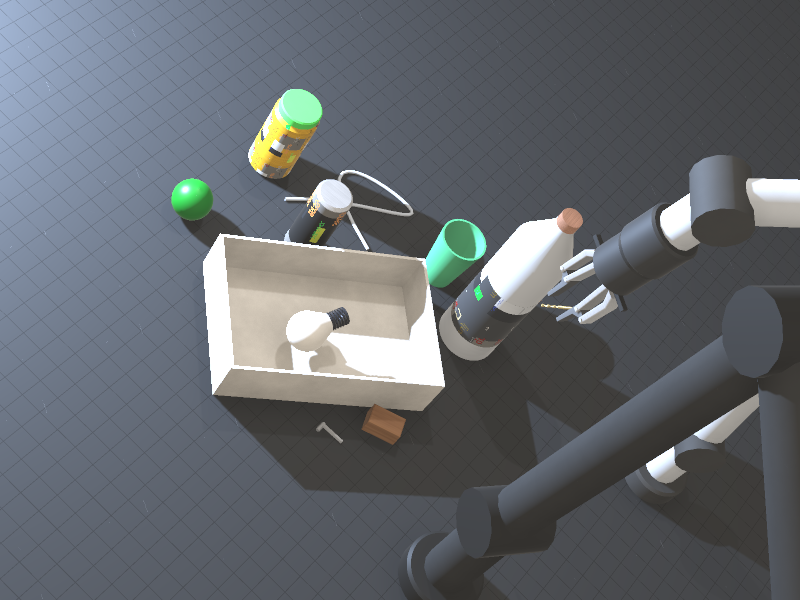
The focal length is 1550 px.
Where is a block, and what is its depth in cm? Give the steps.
Pixel: (383, 424)
Edge pixels: (366, 415), (400, 432)
Size in the image = sqrt((400 - 366)^2 + (432 - 415)^2) = 38 px
Physical size: about 5.2 cm
Depth = focal length * physical size / size in the image = 1550 * 5.2 / 38 = 212.1 cm
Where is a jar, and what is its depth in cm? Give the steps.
Pixel: (285, 133)
Edge pixels: (265, 121), (305, 145)
Size in the image = sqrt((305 - 265)^2 + (145 - 121)^2) = 47 px
Physical size: about 6.5 cm
Depth = focal length * physical size / size in the image = 1550 * 6.5 / 47 = 214.4 cm
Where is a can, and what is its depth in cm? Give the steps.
Pixel: (321, 214)
Edge pixels: (304, 206), (336, 227)
Size in the image = sqrt((336 - 304)^2 + (227 - 206)^2) = 38 px
Physical size: about 5.3 cm
Depth = focal length * physical size / size in the image = 1550 * 5.3 / 38 = 216.2 cm
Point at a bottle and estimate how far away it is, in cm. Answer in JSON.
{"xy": [509, 286], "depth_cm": 205.8}
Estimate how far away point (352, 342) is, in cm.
213.2
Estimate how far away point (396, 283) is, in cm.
220.6
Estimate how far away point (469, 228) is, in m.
2.213
